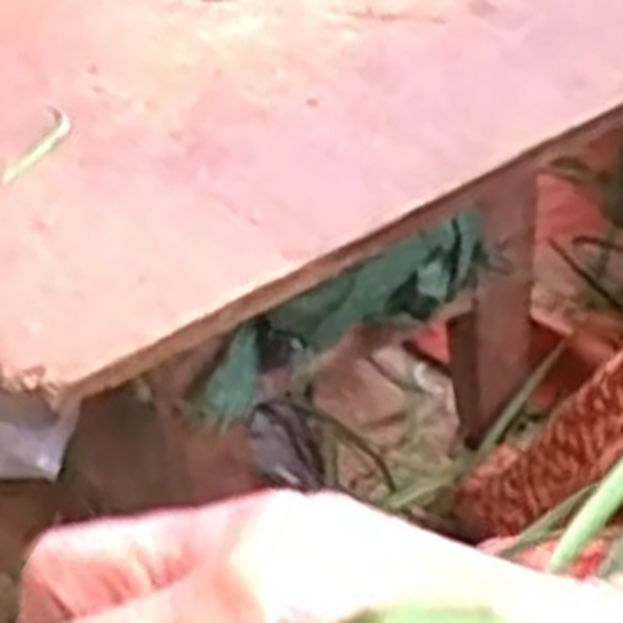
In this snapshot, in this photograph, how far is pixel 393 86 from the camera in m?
0.62

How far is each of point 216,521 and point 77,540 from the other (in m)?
0.03

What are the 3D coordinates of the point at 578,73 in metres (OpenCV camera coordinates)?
(0.114, -0.102, 0.616)

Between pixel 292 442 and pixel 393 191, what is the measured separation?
39.7 cm

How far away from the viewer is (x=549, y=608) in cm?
27.8

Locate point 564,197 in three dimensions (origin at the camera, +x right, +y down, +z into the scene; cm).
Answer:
(18.9, -8.5, 107.7)

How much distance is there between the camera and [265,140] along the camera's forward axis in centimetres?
59.6

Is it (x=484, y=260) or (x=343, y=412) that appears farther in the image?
(x=343, y=412)

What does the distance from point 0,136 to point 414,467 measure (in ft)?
1.34

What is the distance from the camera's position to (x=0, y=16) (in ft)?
2.14

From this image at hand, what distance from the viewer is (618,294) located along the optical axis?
1.03 m

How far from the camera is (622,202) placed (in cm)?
110.8

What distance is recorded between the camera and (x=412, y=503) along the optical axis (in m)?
0.90

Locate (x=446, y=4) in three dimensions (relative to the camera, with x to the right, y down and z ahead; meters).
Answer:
(0.061, -0.138, 0.648)

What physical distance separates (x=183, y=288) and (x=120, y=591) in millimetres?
269

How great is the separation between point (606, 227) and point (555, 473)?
41.5 cm

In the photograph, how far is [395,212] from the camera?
0.57 m

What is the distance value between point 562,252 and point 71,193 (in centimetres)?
53.0

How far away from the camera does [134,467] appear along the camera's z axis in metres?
0.95
